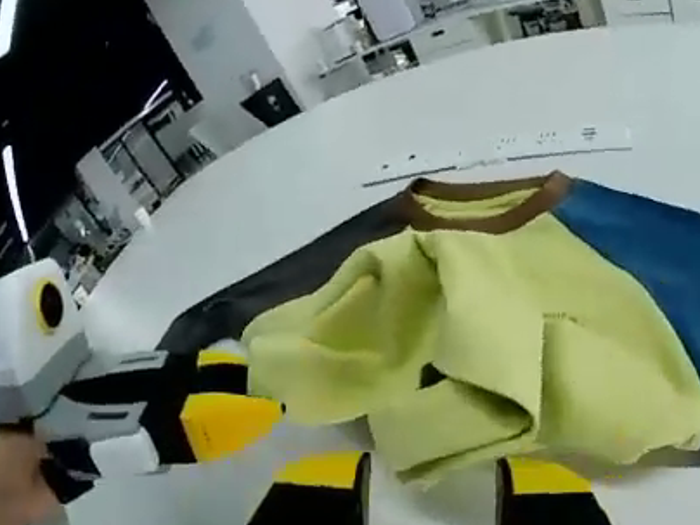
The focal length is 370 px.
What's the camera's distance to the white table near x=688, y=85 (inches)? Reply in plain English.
The depth is 9.9 inches.
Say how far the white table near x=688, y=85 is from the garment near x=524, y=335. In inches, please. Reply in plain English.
approx 16.8 inches
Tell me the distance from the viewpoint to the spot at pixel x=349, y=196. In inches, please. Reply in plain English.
I'd say 16.8 inches.
